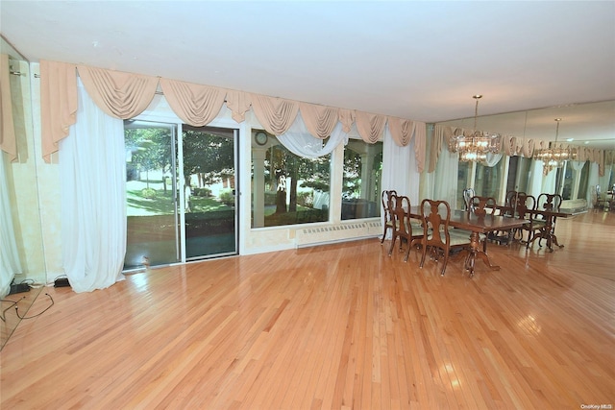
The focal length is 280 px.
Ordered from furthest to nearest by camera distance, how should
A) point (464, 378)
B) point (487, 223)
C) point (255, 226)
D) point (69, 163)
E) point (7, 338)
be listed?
point (255, 226) > point (487, 223) > point (69, 163) > point (7, 338) > point (464, 378)

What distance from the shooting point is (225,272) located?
3.84 metres

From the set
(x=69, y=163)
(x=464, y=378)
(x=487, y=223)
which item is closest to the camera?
(x=464, y=378)

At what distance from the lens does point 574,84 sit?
11.1 ft

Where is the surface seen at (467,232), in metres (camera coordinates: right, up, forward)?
(2.55, -0.44, 4.54)

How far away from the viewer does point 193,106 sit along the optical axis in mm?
3664

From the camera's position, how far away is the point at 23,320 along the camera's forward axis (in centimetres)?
258

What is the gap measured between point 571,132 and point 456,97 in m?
2.11

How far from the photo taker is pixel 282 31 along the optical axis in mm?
2295

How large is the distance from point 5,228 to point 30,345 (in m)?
1.38

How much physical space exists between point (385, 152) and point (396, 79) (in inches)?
101

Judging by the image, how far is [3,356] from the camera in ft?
6.85

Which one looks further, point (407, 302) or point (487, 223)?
point (487, 223)

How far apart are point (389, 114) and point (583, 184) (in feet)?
10.5

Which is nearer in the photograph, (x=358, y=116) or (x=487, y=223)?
(x=487, y=223)

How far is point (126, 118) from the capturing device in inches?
130

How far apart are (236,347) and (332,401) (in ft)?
2.85

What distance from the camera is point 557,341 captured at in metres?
2.38

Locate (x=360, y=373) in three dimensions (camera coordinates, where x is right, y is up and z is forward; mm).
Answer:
(368, -1159, 1965)

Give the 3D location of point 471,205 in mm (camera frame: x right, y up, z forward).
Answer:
(2940, -17, 5113)

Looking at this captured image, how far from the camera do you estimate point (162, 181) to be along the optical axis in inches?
153

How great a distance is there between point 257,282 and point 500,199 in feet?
16.1

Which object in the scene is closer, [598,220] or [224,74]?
[224,74]
